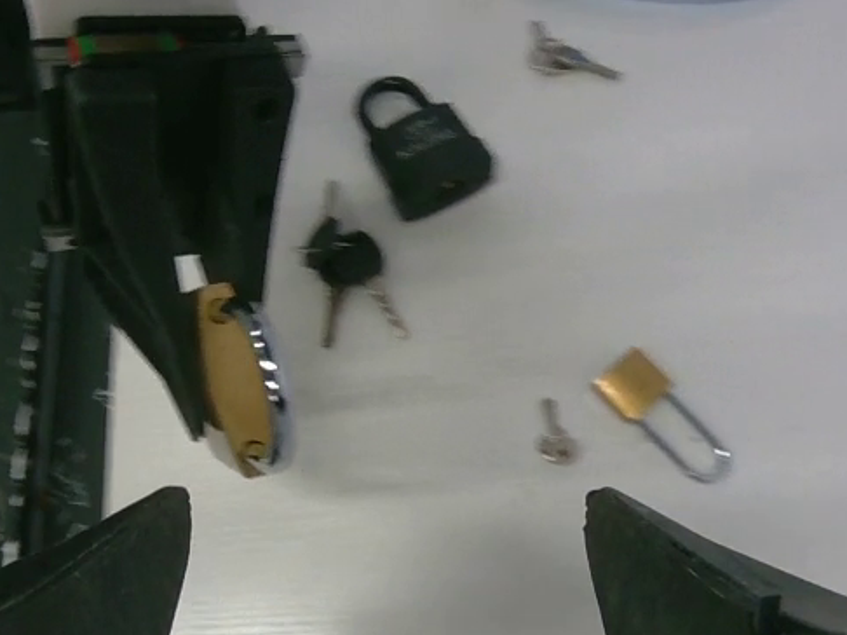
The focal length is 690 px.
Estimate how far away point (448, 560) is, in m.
0.319
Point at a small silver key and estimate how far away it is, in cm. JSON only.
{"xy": [556, 447], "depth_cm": 33.0}
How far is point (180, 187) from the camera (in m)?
0.233
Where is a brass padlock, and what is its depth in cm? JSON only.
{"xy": [635, 386], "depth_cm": 32.7}
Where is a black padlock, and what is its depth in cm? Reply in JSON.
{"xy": [433, 164], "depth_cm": 34.6}
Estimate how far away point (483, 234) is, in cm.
36.7
